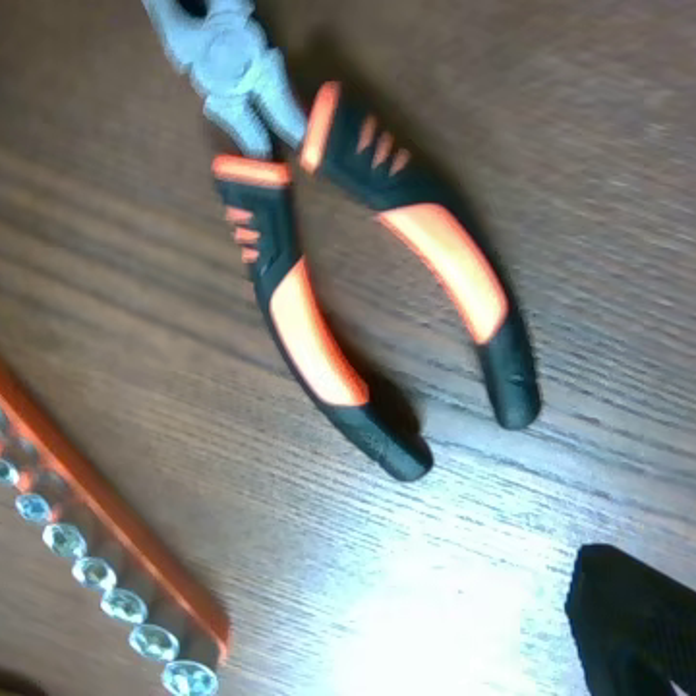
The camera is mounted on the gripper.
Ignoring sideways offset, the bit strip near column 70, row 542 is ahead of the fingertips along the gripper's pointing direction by 63 millimetres.
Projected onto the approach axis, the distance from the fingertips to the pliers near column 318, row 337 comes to 63 millimetres.
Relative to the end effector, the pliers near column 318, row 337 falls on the right.
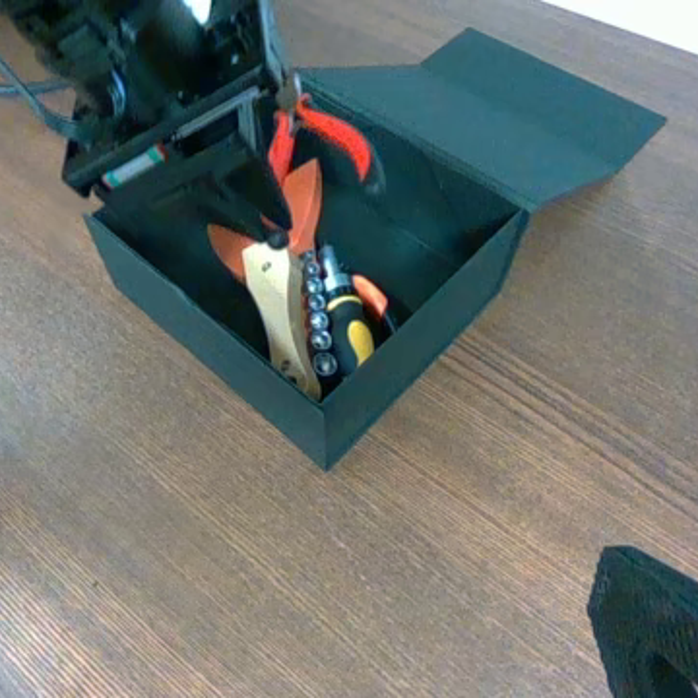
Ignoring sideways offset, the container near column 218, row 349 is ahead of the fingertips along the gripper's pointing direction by 264 millimetres.
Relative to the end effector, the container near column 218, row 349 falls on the left.
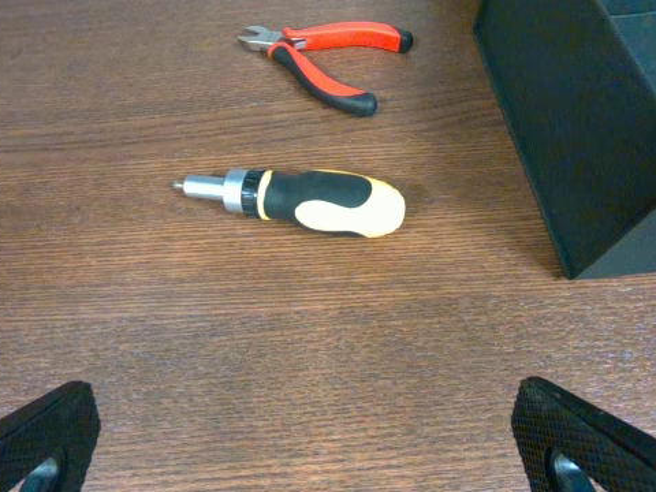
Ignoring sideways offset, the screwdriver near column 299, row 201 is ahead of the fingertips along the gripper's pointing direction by 120 millimetres.
